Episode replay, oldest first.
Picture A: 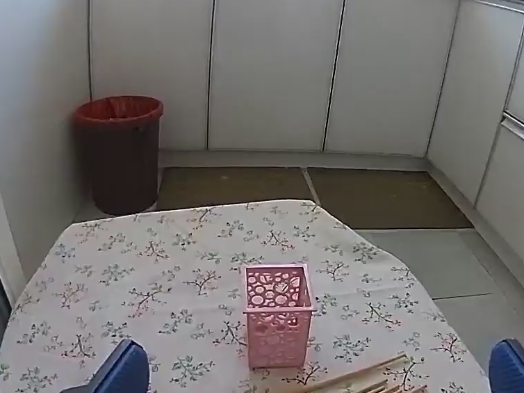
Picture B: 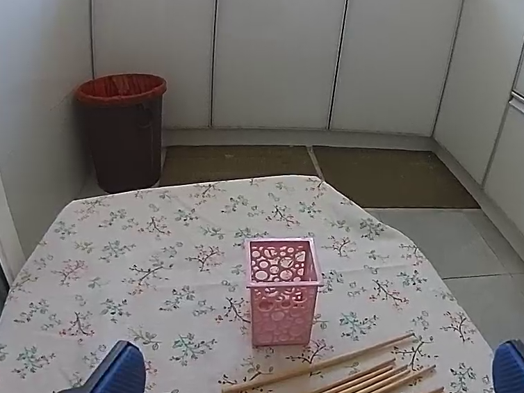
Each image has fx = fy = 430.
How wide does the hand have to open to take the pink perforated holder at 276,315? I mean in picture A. 2.7 inches
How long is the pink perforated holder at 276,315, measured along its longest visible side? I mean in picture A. 4.8 inches
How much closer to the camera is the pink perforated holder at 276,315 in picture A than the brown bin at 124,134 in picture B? 23.6 inches
